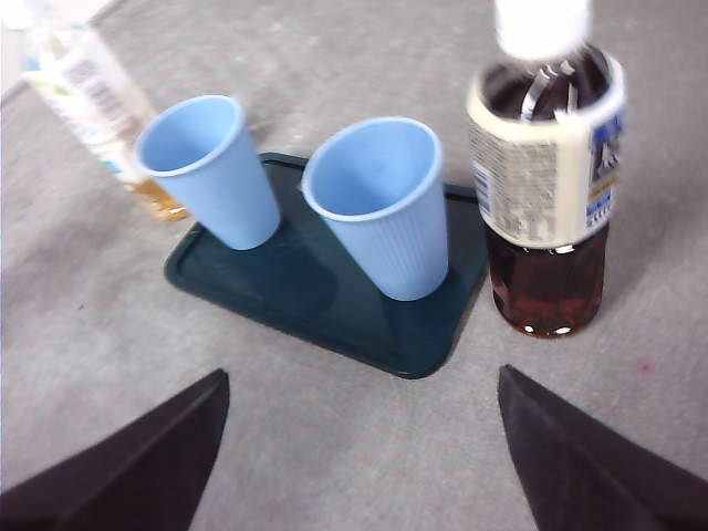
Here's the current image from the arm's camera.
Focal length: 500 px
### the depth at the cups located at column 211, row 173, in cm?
34.3

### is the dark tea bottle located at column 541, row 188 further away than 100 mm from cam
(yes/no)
yes

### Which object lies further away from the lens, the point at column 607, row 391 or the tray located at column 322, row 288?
tray located at column 322, row 288

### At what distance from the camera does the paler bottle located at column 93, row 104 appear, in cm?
36.9

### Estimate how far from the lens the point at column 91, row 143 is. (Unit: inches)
15.6

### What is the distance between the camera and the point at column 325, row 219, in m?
0.281

